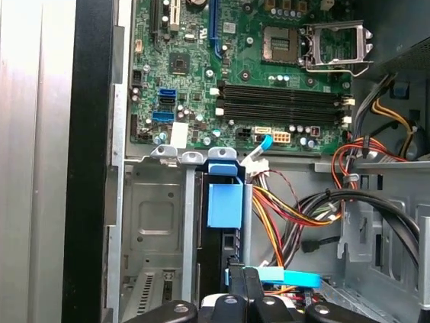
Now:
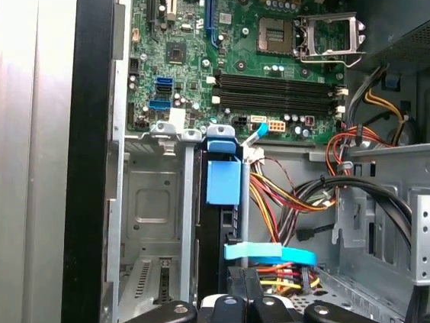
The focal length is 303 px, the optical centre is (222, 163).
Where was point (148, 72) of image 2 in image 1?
[151, 83]
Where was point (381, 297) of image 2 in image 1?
[387, 314]
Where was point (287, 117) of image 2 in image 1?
[292, 128]
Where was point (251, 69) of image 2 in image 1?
[255, 78]
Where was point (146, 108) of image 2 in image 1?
[149, 120]
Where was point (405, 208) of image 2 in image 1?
[413, 226]
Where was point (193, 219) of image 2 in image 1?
[194, 241]
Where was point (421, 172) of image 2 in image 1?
[429, 189]
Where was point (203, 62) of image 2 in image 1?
[207, 72]
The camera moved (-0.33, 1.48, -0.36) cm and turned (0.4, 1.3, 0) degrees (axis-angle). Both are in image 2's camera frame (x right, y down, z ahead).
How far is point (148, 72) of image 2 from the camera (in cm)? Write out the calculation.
Same point in image 1: (151, 83)
Lens distortion: small
Without the rotation = (151, 83) rotated by (-0.4, -1.3, 0) degrees = (144, 85)
Parallax in y = 85 - 72 = 13 px
Pixels from centre = 85 - 163 = -78 px
Depth = (focal length * move down - pixels from centre * move ahead) / parallax = (303 * 1.48 - (-78) * (-0.36)) / 13 = (448.44 - 28.08) / 13 = 420.36 / 13 = 32.3 cm
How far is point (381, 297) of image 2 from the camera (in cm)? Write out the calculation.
Same point in image 1: (387, 314)
Lens distortion: small
Without the rotation = (387, 314) rotated by (-0.4, -1.3, 0) degrees = (379, 315)
Parallax in y = 315 - 297 = 18 px
Pixels from centre = 315 - 163 = 152 px
Depth = (focal length * move down - pixels from centre * move ahead) / parallax = (303 * 1.48 - 152 * (-0.36)) / 18 = (448.44 - (-54.72)) / 18 = 503.16 / 18 = 28.0 cm
